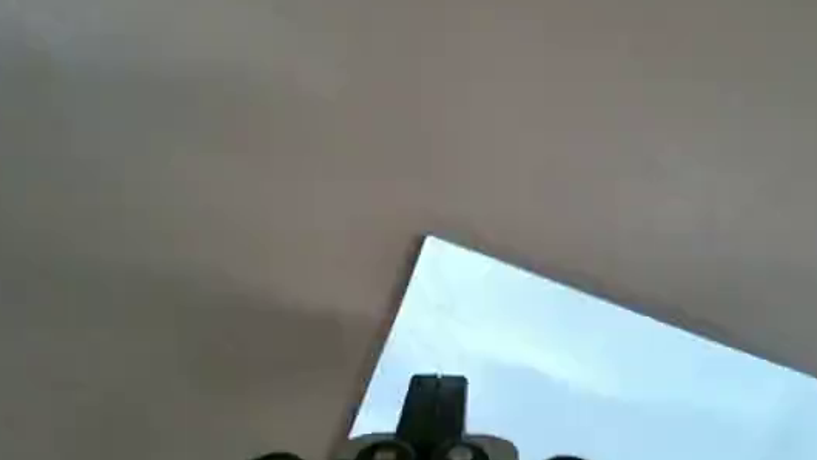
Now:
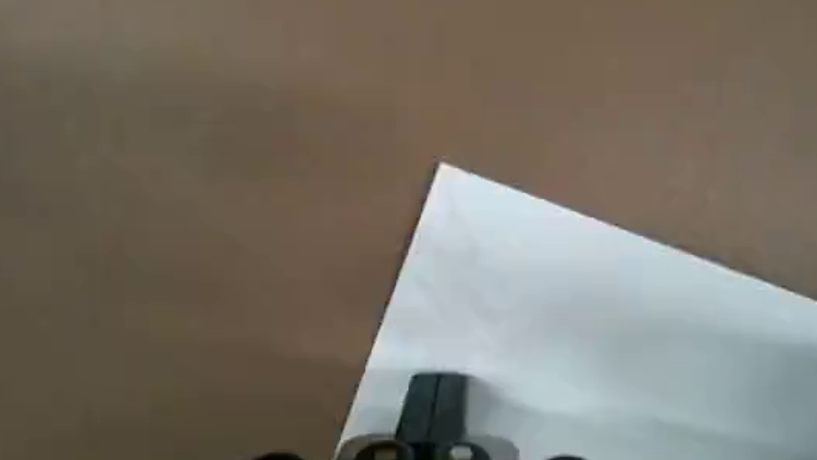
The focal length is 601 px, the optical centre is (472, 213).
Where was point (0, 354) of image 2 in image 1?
[76, 360]
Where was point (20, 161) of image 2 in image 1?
[98, 205]
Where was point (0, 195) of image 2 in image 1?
[81, 232]
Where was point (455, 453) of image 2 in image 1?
on the gripper
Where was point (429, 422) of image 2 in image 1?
on the gripper
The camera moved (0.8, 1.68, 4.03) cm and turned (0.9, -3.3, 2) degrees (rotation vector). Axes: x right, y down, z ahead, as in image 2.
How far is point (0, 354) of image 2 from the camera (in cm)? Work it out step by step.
Same point in image 1: (76, 360)
Lens distortion: small
With the camera's turn undone = (76, 360) rotated by (-0.9, 3.3, -2) degrees = (128, 377)
Parallax in x = 128 − 0 = 128 px
Pixels from centre = 128 − 472 = -344 px
Depth = (focal length × move right − pixels from centre × move ahead) ÷ parallax = (601 × 0.8 − (-344) × 4.03) ÷ 128 = (480.8 − (-1386.32)) ÷ 128 = 1867.12 ÷ 128 = 14.6 cm
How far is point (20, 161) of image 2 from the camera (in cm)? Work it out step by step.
Same point in image 1: (98, 205)
Lens distortion: small
With the camera's turn undone = (98, 205) rotated by (-0.9, 3.3, -2) degrees = (144, 227)
Parallax in x = 144 − 20 = 124 px
Pixels from centre = 144 − 472 = -328 px
Depth = (focal length × move right − pixels from centre × move ahead) ÷ parallax = (601 × 0.8 − (-328) × 4.03) ÷ 124 = (480.8 − (-1321.84)) ÷ 124 = 1802.64 ÷ 124 = 14.5 cm
